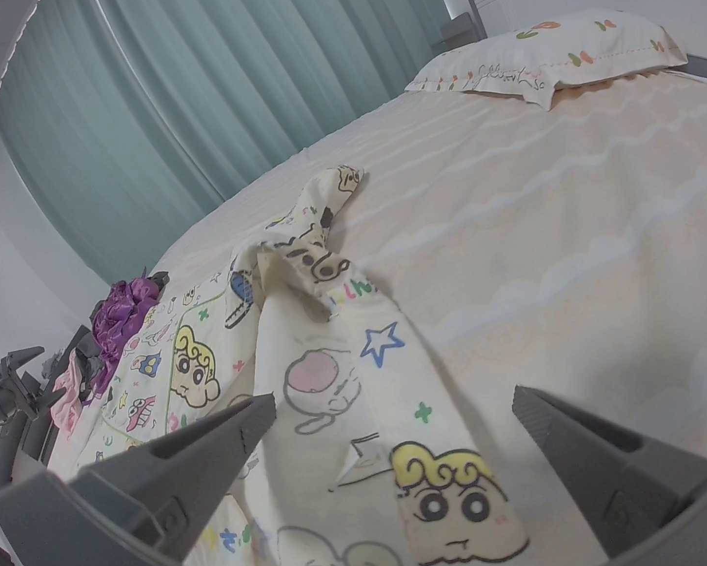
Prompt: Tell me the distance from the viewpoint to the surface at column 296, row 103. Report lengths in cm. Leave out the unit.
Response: 115.6

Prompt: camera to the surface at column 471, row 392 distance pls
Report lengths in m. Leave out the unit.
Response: 0.088

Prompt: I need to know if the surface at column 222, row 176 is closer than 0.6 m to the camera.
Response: no

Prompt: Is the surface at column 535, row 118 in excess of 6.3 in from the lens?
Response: yes

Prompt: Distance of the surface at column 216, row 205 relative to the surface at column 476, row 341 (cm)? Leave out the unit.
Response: 176.2

